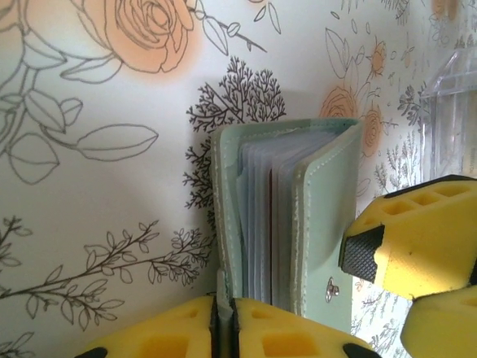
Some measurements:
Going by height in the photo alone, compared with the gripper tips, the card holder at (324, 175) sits higher.
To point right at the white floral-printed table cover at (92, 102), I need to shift 3 cm to the left and 6 cm up.
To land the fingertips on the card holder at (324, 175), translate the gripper 3 cm to the right, 4 cm up and 1 cm forward.
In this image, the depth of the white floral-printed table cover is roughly 7 cm.
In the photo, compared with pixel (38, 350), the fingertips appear higher.
